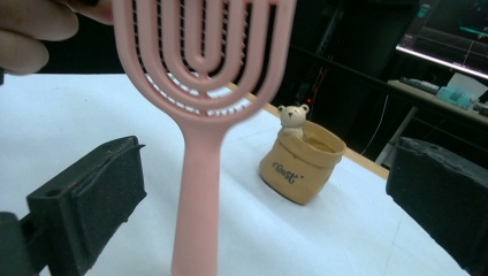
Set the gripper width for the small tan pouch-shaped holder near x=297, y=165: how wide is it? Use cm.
About 7.1 cm, judging by the image.
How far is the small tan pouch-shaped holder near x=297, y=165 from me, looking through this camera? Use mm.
274 mm from the camera.
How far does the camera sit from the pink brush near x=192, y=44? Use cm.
10.4 cm.
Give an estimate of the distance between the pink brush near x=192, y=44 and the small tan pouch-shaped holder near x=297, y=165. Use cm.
Best guess: 20.0 cm.
